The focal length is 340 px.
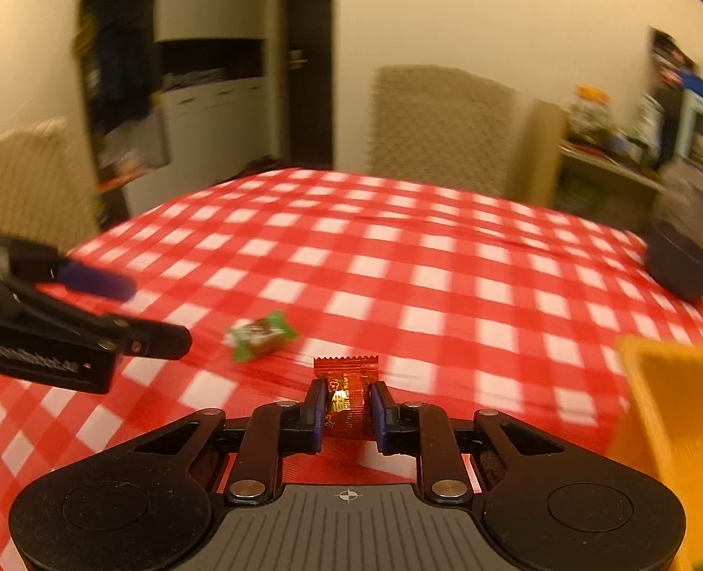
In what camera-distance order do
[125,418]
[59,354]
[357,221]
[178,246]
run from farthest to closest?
1. [357,221]
2. [178,246]
3. [125,418]
4. [59,354]

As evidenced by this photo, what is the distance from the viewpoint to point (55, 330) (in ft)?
0.264

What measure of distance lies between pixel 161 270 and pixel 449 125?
903 millimetres

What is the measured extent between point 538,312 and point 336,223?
20.7 centimetres

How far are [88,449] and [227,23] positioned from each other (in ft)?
9.161

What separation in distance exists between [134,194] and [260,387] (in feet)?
6.749

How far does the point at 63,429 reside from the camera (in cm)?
13.5

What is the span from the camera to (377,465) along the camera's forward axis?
14.0 cm

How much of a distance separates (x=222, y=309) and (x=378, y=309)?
10.8cm

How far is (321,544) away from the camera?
4.1cm

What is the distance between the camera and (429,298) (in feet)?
0.803

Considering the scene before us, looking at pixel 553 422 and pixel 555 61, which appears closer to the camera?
pixel 553 422

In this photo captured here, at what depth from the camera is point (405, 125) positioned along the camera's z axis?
0.939m

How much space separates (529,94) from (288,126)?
2450 mm

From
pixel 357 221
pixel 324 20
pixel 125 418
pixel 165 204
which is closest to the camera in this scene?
pixel 125 418

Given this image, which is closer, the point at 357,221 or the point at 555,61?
the point at 357,221

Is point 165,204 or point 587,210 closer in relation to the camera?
point 165,204

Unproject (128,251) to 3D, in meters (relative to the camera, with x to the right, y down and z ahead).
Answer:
(-0.229, -0.038, 0.300)

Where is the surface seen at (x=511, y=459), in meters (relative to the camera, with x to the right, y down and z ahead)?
(0.035, 0.037, 0.061)

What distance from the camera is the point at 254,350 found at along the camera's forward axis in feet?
0.633

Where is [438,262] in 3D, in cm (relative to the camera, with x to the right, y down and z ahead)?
(7.3, -2.0, 28.5)

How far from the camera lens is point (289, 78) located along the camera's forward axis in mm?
2659

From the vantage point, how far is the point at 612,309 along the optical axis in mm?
239
